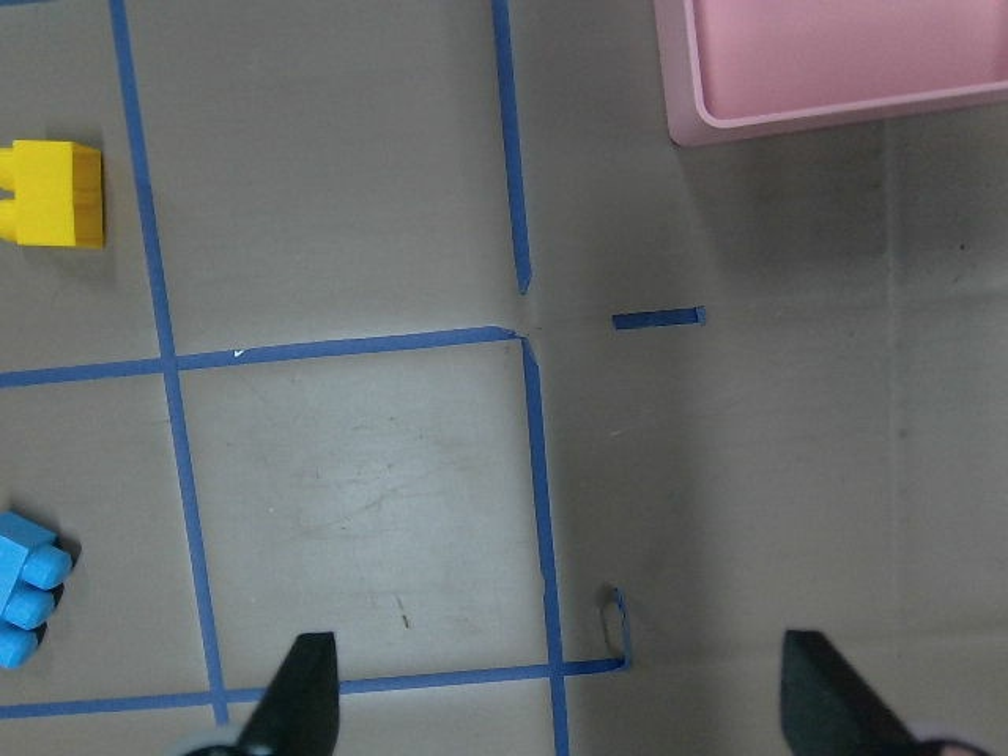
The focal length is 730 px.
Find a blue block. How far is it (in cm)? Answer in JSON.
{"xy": [24, 589], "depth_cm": 48.2}
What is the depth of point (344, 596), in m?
0.507
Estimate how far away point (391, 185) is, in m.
0.471
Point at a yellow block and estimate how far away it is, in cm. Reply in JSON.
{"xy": [55, 191], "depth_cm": 44.3}
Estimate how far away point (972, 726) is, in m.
0.514
